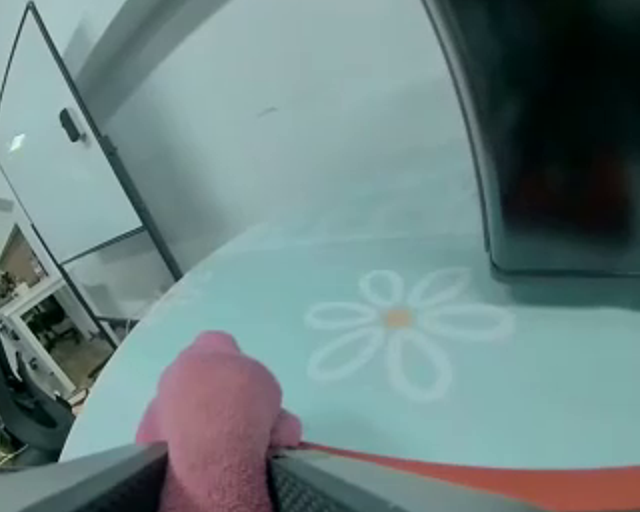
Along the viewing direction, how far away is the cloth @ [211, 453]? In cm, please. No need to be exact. It's roughly 8cm from the lens.
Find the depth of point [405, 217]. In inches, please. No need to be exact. I'd say 16in.
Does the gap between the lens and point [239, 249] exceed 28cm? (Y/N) Y.
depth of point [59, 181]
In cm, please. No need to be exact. Around 91cm.
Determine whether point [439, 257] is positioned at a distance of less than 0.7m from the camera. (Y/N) Y.
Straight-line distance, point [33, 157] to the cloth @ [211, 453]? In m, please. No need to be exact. Best guess: 1.51m.
